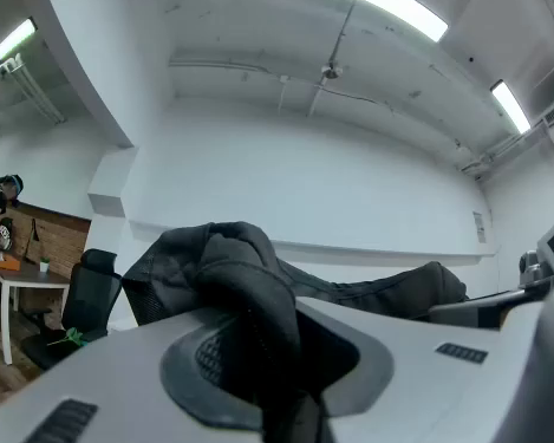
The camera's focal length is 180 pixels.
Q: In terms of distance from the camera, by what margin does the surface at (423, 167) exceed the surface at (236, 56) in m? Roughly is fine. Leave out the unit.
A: 0.7
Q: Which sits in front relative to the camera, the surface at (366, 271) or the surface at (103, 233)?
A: surface at (103, 233)
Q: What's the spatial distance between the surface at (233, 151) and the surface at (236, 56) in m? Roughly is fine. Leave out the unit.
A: 1.0
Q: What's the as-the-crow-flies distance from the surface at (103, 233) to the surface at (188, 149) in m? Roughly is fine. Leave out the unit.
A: 1.1
